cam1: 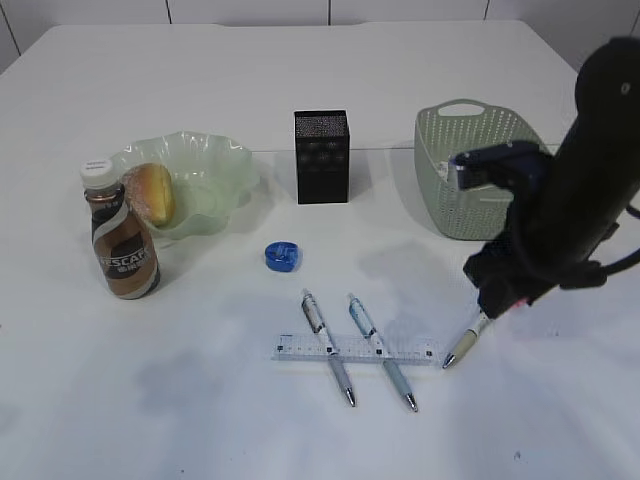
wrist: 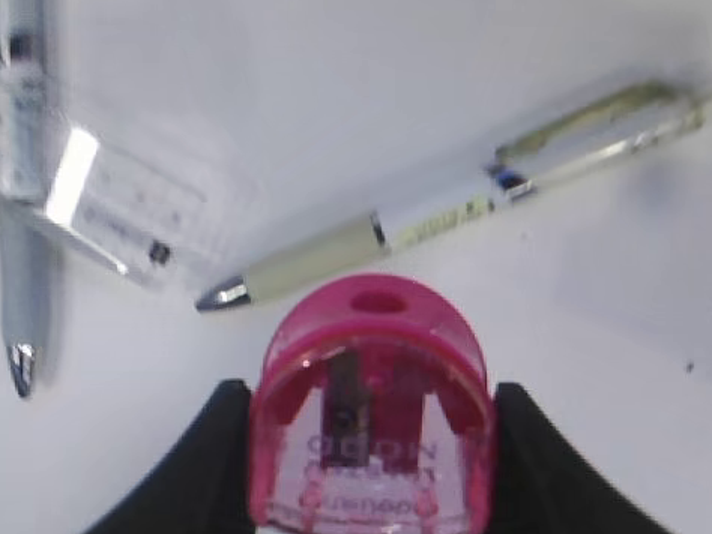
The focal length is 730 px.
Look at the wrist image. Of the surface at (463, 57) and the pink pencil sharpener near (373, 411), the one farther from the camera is the surface at (463, 57).
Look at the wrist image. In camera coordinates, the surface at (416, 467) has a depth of 4.1 in.
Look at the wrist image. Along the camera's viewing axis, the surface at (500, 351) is 8.2 in out.
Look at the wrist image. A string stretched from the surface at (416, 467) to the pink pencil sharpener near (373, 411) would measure 0.4 in.
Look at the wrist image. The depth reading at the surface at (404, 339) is 3.9 in.
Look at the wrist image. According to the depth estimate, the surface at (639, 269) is 7.8 in from the camera.
